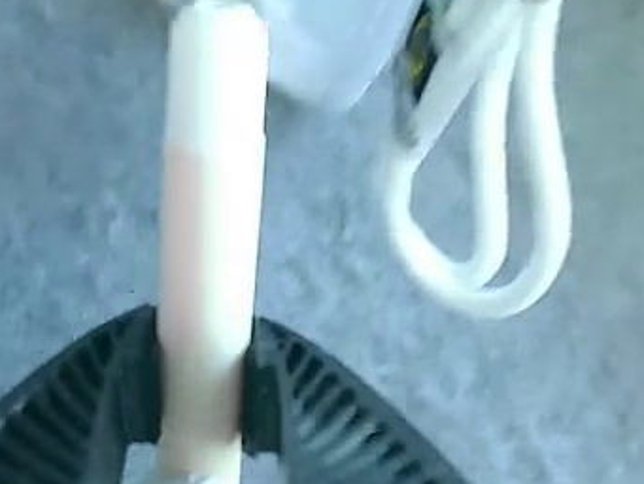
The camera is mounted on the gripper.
direct distance the spot at (541,397)–the spot at (93,34) (centimetres):
18
spatial distance the white pen at (216,154) to the spot at (550,454) (centimetres):
20
3D dist the spot at (82,121) to the spot at (382,416) (centimetres):
17
foreground pick, the spot at (605,356) vs the white pen at (216,154):
white pen at (216,154)
